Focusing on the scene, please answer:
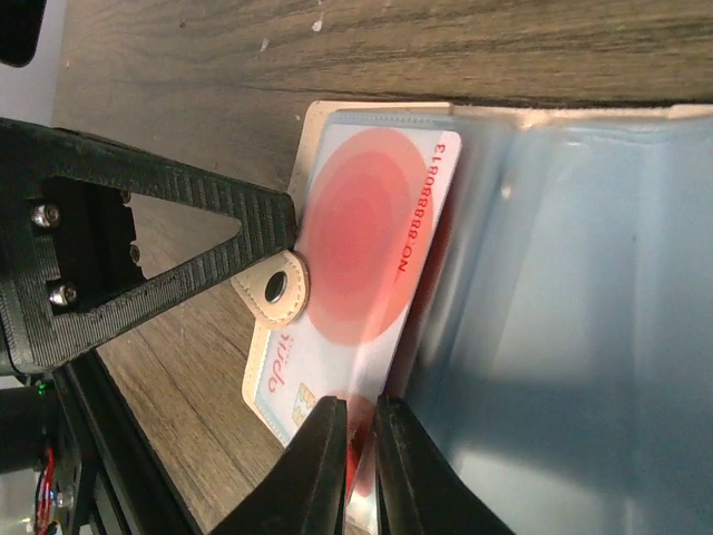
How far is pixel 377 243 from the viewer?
102mm

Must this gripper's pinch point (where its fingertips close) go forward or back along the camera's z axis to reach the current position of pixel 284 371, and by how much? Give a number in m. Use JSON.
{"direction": "forward", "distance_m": 0.033}

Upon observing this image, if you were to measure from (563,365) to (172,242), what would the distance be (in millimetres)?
195

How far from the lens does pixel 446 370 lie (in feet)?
0.313

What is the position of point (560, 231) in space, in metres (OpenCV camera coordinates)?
(0.038, -0.007, 0.080)

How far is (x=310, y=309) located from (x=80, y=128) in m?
0.374

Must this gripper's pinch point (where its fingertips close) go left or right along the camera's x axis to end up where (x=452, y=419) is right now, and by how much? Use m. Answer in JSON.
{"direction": "right", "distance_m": 0.020}

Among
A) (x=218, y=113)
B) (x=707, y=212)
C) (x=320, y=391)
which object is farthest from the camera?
(x=218, y=113)

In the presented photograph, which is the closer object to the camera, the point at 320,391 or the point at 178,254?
the point at 320,391

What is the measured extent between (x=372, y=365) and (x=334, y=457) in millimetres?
29

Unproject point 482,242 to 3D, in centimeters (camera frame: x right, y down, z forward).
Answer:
(2.7, -0.5, 9.1)

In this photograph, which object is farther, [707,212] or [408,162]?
[408,162]

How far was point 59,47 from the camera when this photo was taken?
1.724 feet

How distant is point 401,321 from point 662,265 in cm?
4.8

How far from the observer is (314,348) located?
0.117 meters

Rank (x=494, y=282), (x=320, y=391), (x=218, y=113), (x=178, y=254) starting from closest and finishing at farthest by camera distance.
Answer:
(x=494, y=282)
(x=320, y=391)
(x=218, y=113)
(x=178, y=254)

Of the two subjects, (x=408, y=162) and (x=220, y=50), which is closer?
(x=408, y=162)

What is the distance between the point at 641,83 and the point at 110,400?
32.6 cm

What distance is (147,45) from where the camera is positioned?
267 mm

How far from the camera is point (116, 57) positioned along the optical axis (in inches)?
12.39

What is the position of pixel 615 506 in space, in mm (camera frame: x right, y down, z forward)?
(44, 40, 72)

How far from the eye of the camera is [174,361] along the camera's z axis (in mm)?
208

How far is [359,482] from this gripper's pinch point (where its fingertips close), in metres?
0.014

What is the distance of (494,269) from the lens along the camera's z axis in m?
0.089

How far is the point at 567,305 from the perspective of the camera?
7.8 cm

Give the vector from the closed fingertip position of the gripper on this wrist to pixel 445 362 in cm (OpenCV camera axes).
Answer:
(1.8, -1.3, 0.0)

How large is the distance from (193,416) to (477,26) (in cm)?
18.2
